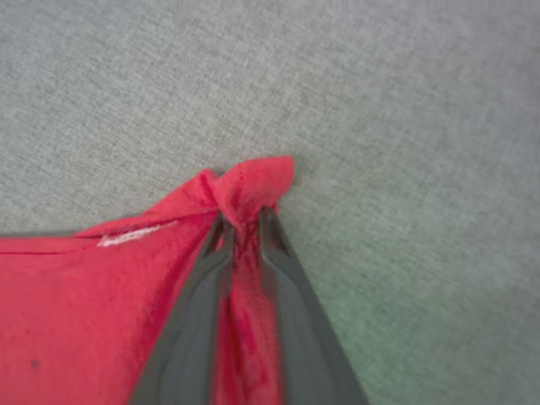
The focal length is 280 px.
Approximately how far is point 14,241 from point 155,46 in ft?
0.30

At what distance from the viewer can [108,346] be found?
3.54 inches

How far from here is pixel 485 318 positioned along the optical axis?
4.14 inches

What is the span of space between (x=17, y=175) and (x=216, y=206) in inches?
3.17

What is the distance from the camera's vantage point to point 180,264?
92mm

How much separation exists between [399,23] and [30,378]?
187mm

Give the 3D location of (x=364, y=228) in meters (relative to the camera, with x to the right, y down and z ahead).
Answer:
(0.034, 0.009, 0.102)

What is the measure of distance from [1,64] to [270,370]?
0.15 meters

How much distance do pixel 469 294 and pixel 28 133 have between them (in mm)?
176

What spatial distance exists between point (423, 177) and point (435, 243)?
0.02 m

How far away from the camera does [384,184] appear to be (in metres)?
0.10

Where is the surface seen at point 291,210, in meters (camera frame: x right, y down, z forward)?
(0.008, 0.003, 0.100)

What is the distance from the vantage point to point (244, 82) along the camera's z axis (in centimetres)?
9.9

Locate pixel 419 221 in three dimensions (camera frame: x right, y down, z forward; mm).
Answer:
(53, 7, 103)

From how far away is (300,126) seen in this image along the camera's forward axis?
0.329ft

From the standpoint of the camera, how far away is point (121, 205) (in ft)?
0.32

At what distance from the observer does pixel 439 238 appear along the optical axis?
0.339 ft

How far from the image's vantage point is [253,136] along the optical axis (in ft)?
0.33
